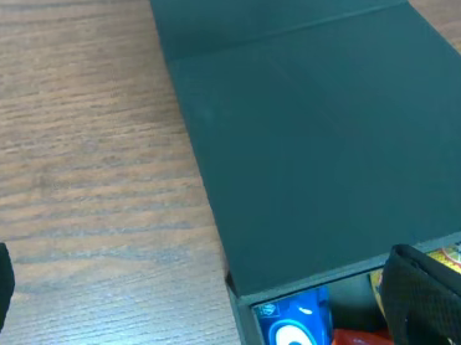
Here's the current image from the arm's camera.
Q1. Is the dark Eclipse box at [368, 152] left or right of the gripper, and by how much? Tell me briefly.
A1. Around 10.7 cm to the right.

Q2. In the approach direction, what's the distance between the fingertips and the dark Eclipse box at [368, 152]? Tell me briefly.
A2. About 14.1 cm, forward only.

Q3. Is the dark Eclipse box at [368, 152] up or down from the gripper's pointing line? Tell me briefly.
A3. The gripper should go down.

